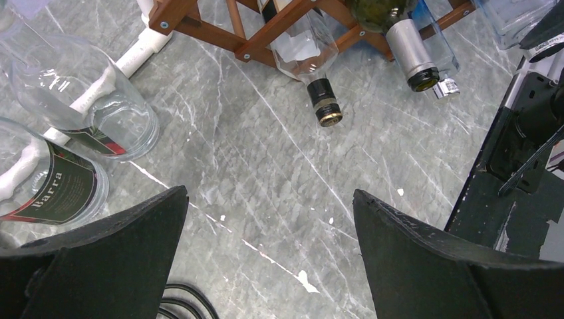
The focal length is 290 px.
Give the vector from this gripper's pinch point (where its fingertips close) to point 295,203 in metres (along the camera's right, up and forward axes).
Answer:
(0.025, -0.039, 0.237)

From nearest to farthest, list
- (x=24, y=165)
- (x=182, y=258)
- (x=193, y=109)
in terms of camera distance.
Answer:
(x=24, y=165) < (x=182, y=258) < (x=193, y=109)

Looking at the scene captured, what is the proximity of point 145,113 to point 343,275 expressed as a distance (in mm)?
325

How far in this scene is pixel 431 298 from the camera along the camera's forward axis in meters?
0.072

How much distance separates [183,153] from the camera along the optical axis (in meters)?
0.400

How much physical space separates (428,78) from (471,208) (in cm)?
22.6

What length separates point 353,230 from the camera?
0.378 m

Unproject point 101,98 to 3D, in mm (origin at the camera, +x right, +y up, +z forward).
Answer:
(-184, 65, 291)

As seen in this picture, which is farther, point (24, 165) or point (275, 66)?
point (275, 66)

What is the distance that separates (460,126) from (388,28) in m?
0.226

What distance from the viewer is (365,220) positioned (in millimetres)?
128

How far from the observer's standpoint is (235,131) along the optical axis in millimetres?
413

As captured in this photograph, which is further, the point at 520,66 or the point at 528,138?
the point at 520,66

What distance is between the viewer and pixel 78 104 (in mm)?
278

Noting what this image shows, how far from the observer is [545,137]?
0.394m

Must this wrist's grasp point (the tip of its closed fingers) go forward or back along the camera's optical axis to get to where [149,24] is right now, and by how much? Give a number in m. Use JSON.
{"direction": "forward", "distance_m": 0.127}

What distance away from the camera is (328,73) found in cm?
45.0

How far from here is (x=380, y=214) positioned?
0.108m

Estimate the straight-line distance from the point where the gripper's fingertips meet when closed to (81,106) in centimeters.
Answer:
24.2

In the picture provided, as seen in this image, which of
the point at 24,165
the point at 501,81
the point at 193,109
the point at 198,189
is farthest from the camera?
the point at 501,81

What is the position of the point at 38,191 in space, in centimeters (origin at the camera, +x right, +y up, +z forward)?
(-22.8, -2.8, 26.7)

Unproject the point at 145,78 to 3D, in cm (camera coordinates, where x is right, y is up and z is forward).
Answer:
(-20.7, 12.6, 43.4)

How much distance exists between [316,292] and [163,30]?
13.43 inches

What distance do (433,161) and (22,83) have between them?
48.2cm

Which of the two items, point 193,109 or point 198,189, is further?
point 193,109

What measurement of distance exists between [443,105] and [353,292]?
31.1 cm

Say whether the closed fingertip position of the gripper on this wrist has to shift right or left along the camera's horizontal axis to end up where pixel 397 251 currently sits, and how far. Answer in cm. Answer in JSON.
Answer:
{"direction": "right", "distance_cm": 4.4}
